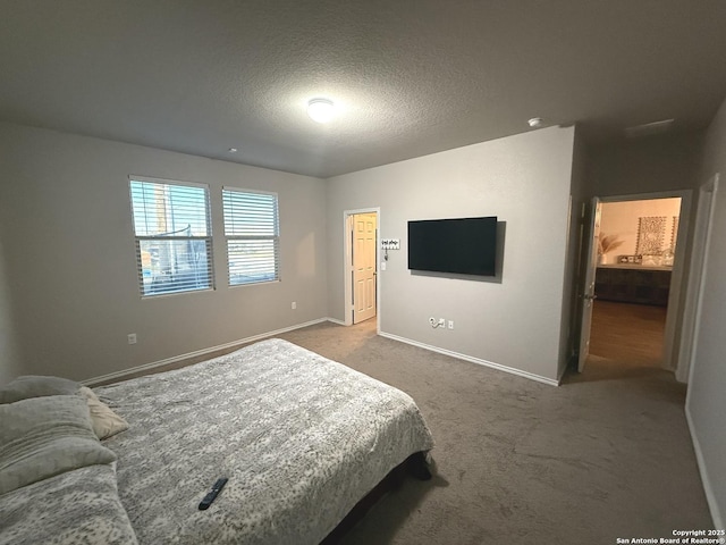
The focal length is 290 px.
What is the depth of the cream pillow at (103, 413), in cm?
152.4
